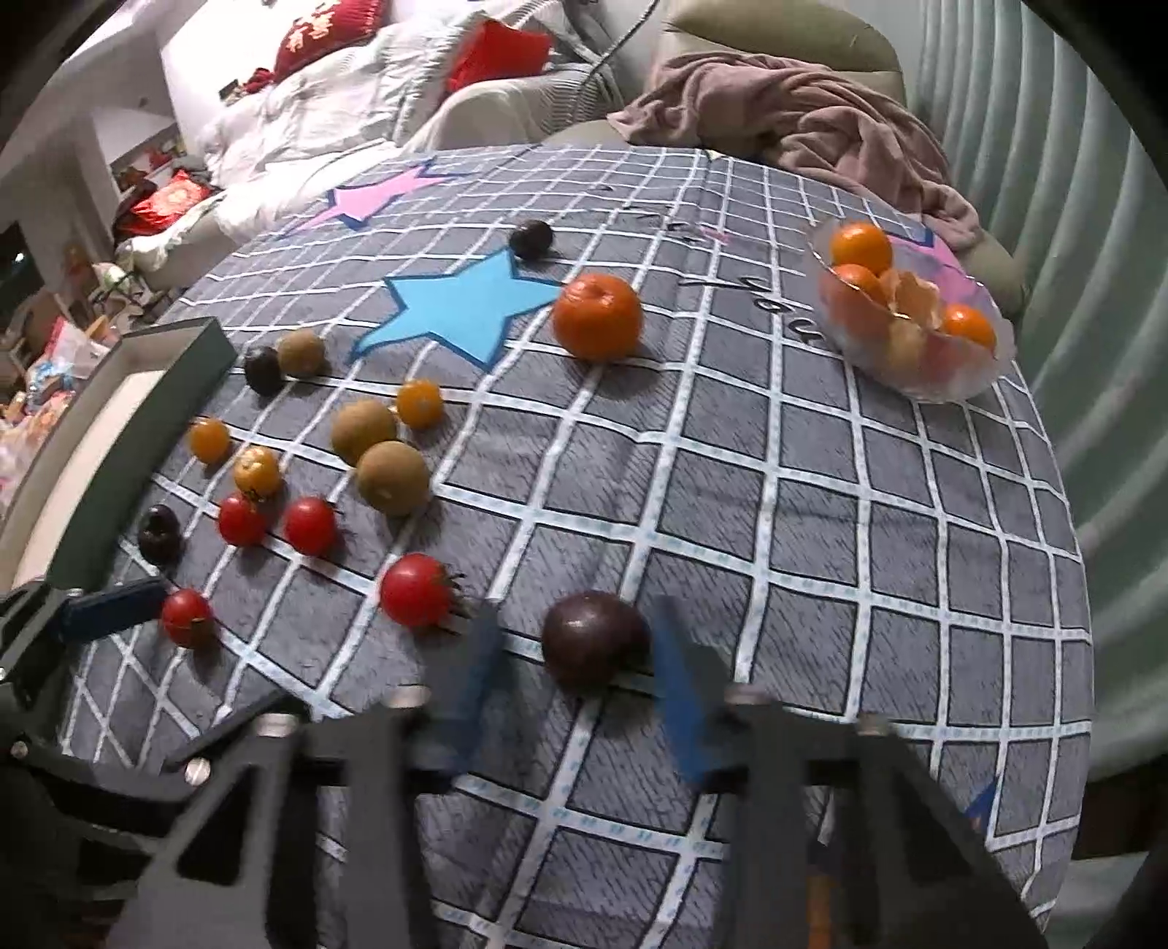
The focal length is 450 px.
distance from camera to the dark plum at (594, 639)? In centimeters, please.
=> 11 centimeters from the camera.
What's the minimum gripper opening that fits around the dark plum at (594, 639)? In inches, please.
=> Looks like 1 inch.
